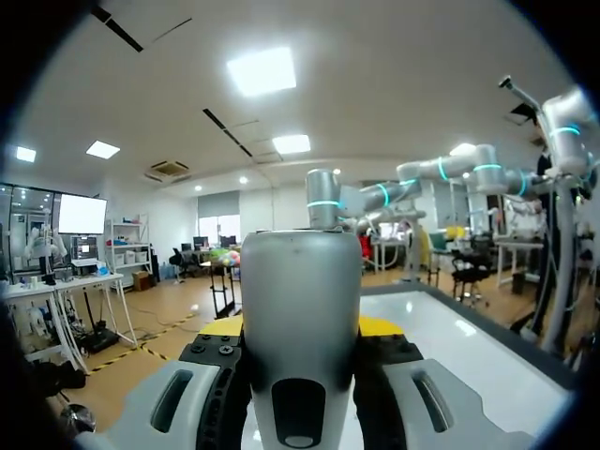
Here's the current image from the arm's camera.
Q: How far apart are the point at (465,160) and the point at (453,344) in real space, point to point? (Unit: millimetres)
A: 630
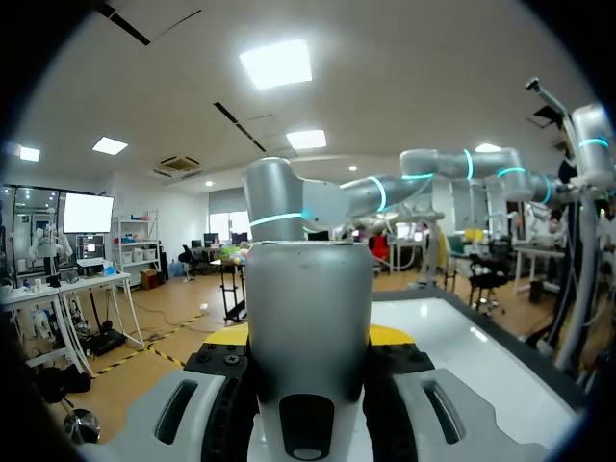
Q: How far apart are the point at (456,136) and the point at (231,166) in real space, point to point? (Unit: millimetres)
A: 4577
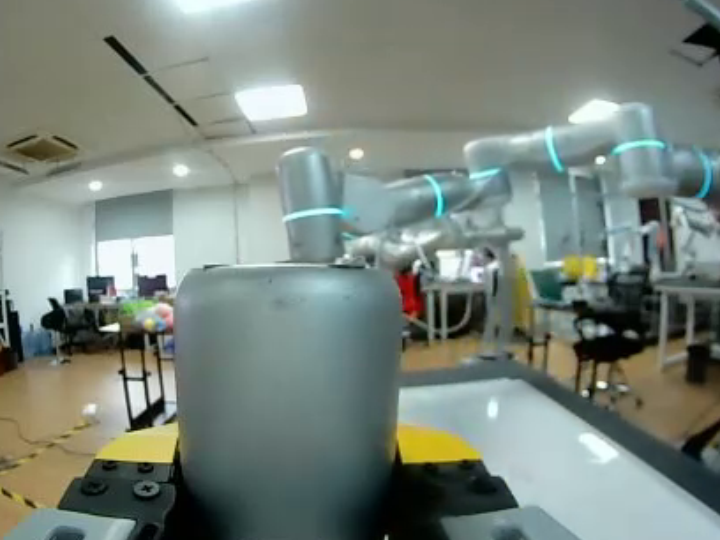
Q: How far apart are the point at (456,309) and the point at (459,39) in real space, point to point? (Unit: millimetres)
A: 3264
